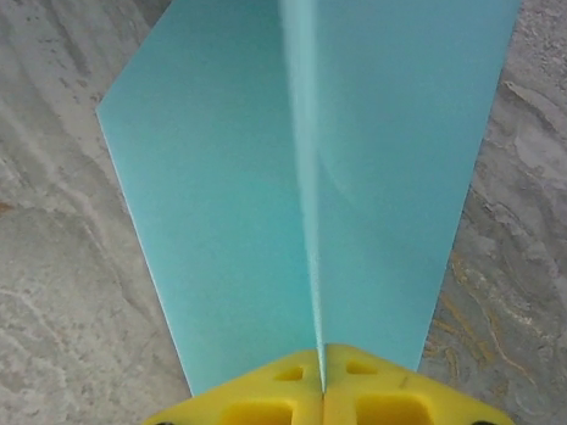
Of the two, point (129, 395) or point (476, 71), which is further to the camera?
point (476, 71)

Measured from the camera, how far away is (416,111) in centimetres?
13.5

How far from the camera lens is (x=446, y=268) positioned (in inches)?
4.88

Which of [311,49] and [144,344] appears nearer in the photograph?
[144,344]

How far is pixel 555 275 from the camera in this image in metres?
0.128

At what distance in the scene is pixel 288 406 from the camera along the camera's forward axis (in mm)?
72

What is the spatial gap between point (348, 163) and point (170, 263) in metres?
0.052

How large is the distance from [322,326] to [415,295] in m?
0.025

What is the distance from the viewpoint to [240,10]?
140mm

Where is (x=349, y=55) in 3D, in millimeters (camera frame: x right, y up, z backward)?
(19, 46, -137)

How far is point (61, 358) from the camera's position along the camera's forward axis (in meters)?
0.105

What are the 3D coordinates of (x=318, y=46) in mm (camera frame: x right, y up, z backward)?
(10, 49, -137)

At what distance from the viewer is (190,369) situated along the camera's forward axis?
0.110 m

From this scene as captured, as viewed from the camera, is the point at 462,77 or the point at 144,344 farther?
the point at 462,77

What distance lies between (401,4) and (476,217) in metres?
0.071

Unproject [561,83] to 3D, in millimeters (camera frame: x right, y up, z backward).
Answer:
(92, 43, -150)

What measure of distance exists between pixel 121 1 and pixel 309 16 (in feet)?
0.175

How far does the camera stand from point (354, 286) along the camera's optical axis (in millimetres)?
119

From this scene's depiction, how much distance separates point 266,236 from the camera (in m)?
0.122

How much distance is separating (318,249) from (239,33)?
0.220 feet

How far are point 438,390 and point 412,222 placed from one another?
0.060 meters
